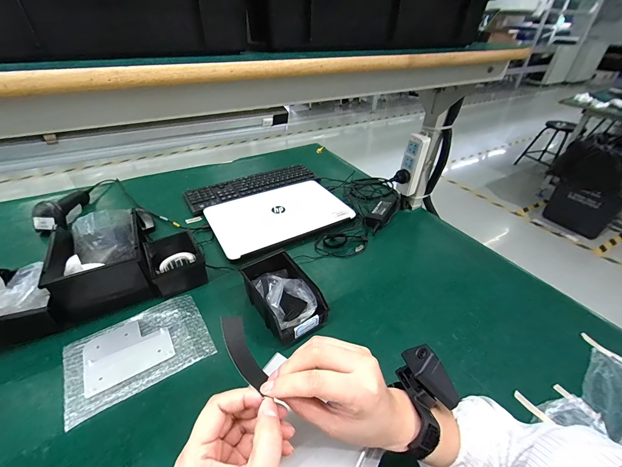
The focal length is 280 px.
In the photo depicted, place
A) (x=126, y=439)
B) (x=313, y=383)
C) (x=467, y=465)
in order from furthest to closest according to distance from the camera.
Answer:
(x=126, y=439) > (x=467, y=465) > (x=313, y=383)

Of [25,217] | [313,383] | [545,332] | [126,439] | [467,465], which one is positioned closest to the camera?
[313,383]

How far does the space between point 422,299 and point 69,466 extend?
628 millimetres

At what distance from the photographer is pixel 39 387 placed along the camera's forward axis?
1.482 feet

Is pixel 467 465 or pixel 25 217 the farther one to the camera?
pixel 25 217

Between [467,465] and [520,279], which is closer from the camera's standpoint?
[467,465]

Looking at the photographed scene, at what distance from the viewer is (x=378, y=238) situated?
76.3cm

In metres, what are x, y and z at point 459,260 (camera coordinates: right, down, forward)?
(0.362, 0.066, 0.695)

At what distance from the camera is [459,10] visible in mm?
470

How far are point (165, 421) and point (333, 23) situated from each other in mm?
639

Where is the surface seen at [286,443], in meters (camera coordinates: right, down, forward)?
(-0.019, 0.168, 0.228)

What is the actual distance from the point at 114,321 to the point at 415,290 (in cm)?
61.9

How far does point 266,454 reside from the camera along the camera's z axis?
0.193 meters

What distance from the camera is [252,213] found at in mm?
807

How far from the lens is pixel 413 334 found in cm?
53.7

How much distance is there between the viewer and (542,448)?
30.0 cm

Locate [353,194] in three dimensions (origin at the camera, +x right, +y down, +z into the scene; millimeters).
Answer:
(135, -126, 909)

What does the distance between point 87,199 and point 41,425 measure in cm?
65.7

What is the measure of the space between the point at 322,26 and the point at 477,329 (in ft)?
1.968

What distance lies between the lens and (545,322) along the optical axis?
1.893ft

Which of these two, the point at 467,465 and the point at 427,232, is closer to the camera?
the point at 467,465

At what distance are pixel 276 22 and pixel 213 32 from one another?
0.091 metres

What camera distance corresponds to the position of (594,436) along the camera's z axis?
0.937 feet
